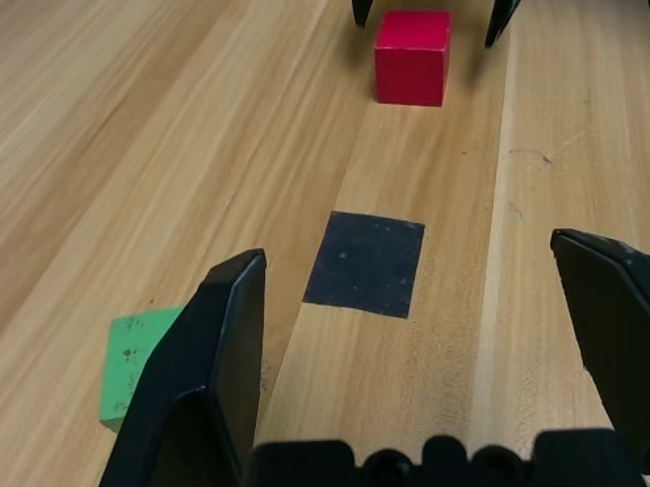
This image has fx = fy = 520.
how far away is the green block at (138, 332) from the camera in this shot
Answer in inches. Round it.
Looks like 8 in.

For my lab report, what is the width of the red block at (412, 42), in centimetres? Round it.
4 cm or so.

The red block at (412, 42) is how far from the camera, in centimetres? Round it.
29 cm, roughly.

